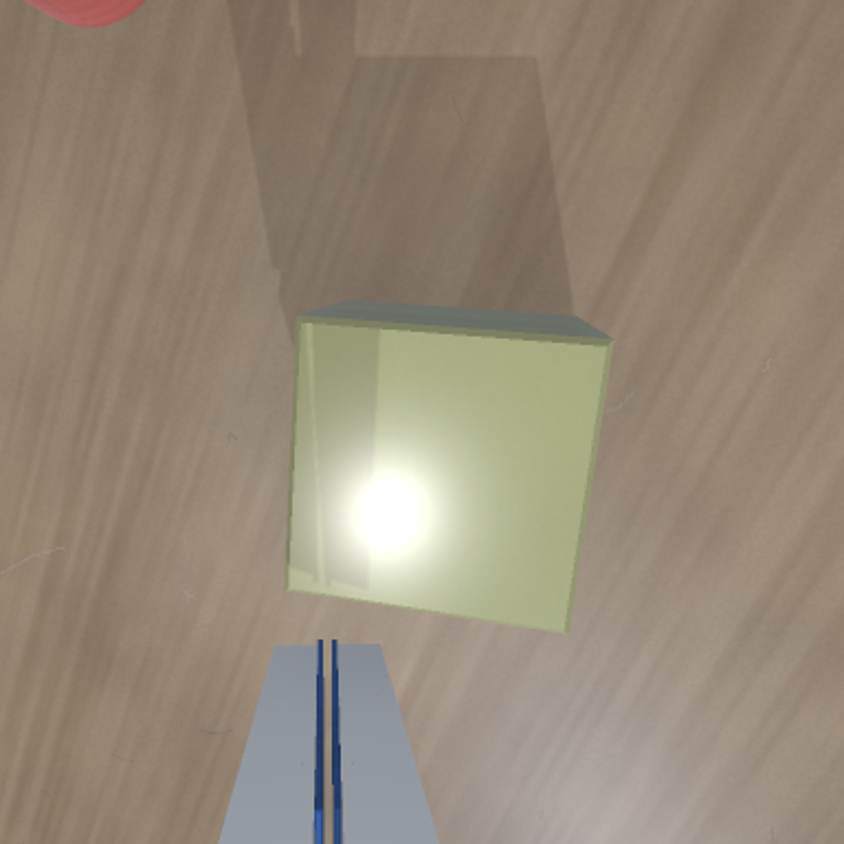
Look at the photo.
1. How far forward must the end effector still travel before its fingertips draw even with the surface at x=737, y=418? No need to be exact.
0.04 m.
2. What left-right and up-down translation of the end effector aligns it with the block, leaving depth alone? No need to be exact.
Slide 0.02 m right and 0.03 m up.
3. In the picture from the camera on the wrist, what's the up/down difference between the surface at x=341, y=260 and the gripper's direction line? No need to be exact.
Shift 0.06 m up to line up.
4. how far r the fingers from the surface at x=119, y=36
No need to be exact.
0.13 m in a straight line.
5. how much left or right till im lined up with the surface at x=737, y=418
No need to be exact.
It comes to 0.08 m right.
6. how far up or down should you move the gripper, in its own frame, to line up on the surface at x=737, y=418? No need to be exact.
Estimate: 0.03 m up.
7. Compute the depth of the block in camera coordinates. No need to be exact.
Approximately 0.10 m.
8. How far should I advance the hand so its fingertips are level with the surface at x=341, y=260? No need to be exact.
0.06 m ahead.
